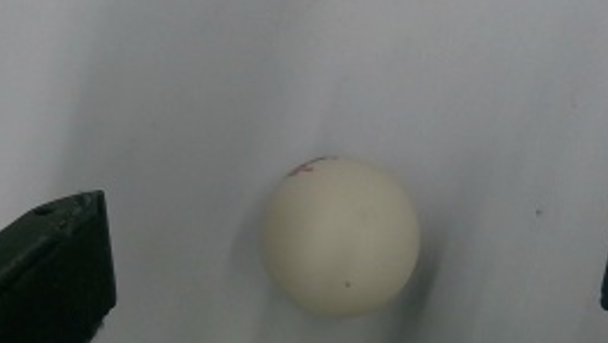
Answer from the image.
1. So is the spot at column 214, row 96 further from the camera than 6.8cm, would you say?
yes
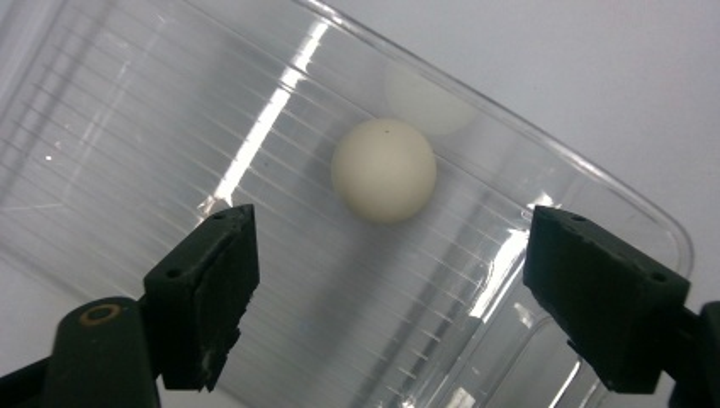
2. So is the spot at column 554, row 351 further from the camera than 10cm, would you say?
yes
